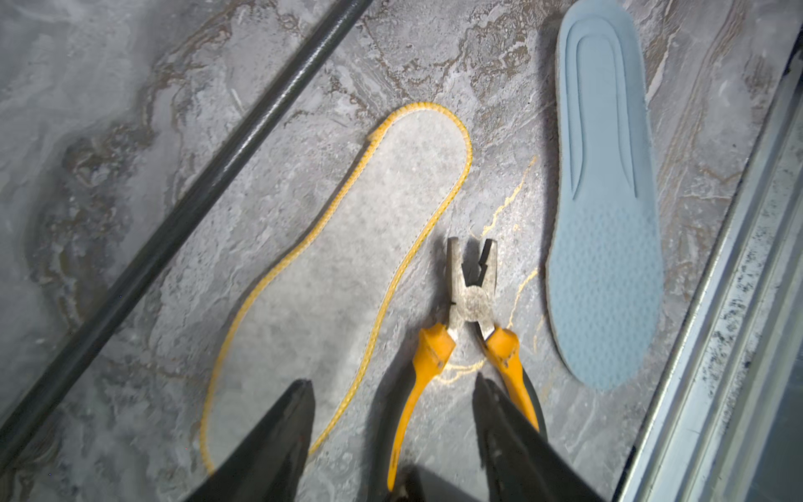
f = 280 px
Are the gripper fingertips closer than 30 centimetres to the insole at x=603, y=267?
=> yep
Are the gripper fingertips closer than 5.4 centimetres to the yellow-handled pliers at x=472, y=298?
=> nope
